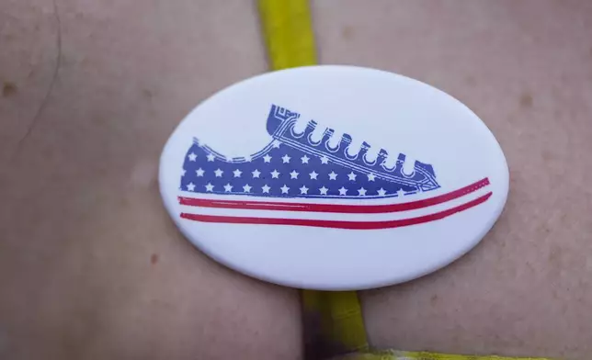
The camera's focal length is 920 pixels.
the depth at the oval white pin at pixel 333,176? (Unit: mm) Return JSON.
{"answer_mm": 183}
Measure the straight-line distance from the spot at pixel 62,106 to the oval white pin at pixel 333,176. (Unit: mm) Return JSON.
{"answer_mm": 59}
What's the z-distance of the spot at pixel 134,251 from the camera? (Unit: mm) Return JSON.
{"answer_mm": 181}
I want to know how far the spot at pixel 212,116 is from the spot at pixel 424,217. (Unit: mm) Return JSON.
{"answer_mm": 47}
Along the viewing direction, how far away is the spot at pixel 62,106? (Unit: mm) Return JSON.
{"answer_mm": 193}
